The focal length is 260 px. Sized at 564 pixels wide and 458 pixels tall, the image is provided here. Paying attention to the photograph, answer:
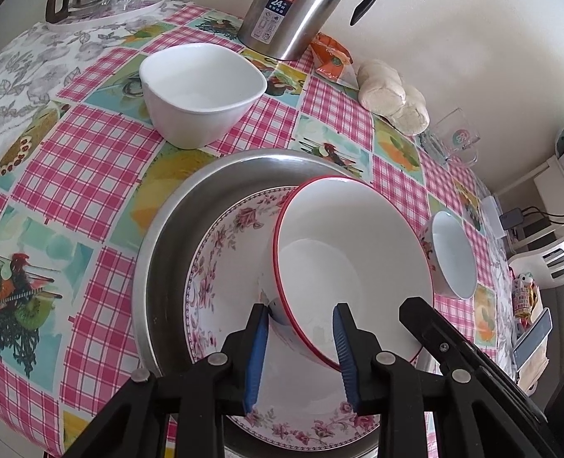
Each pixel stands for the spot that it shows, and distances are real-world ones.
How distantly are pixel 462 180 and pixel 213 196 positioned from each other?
59.0 centimetres

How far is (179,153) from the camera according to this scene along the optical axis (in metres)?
0.218

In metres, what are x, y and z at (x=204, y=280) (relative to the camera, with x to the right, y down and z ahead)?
(-0.044, 0.028, 0.138)

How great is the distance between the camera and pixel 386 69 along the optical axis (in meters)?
0.374

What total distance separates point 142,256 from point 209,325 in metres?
0.054

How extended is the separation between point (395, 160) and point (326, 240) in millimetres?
272

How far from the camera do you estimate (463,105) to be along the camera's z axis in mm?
470

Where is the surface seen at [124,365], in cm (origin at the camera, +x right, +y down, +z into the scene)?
(-10.8, 8.9, 13.0)

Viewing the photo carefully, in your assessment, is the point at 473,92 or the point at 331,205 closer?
the point at 331,205

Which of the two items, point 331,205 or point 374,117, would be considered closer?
point 331,205

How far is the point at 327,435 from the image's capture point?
0.117 meters

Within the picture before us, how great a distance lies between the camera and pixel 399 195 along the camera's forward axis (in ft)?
1.101

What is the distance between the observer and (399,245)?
0.161 metres

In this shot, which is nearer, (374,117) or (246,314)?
(246,314)

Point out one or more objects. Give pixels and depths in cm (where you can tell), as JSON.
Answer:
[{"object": "white squarish bowl", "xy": [202, 87], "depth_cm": 24.8}, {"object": "grey leaf-print cloth", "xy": [2, 83]}, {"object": "red-rimmed bowl", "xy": [353, 259], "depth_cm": 17.4}]

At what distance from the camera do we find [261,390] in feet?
0.428

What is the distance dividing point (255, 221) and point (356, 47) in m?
0.508

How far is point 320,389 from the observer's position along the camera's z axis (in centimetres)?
14.7
